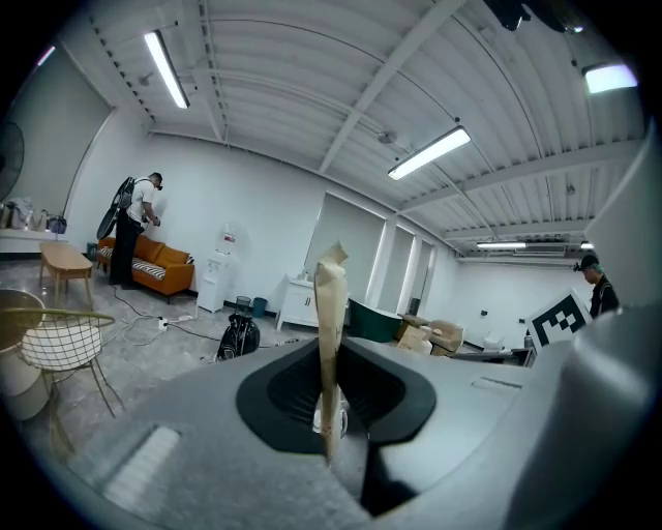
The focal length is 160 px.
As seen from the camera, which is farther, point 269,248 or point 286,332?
point 269,248

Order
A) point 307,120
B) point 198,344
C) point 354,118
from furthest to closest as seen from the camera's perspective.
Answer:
point 307,120
point 354,118
point 198,344

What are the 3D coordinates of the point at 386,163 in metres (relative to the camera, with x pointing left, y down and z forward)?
(-0.907, -1.615, 2.195)

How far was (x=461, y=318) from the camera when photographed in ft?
12.524

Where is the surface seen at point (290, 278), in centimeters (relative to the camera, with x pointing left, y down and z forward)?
(59.3, 23.9, 226.9)

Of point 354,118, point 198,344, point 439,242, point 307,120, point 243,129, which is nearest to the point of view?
point 198,344

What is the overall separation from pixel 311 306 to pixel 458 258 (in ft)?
16.162

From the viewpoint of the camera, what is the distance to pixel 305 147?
7.503 ft

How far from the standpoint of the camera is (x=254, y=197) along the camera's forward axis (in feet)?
8.124

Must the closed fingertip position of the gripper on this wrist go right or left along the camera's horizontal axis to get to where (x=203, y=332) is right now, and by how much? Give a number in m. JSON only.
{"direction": "left", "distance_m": 1.443}

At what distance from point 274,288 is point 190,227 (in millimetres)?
1827

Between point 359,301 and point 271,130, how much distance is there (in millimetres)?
3641

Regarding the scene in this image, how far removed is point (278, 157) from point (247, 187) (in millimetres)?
762

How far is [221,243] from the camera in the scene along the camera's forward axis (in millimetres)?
2073

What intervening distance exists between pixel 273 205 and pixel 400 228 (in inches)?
117.60

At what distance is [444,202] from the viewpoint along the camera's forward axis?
260.4 cm

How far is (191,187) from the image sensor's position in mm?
2063

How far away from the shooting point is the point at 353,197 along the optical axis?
314.2 centimetres

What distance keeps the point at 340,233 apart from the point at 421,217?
6.929 ft

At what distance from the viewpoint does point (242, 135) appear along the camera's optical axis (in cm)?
211.4

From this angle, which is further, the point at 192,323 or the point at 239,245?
the point at 239,245

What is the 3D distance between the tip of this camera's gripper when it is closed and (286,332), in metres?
2.366

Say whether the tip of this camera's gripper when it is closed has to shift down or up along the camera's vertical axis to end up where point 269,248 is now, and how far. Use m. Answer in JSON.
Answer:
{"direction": "up", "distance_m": 0.295}

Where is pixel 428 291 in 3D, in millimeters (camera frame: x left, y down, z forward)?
(-2752, 798, 3909)

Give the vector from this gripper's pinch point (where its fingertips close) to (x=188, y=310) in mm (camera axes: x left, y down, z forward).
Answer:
(1970, 603, 1574)

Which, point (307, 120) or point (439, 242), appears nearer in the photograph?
point (307, 120)

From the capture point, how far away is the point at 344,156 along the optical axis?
2.316 meters
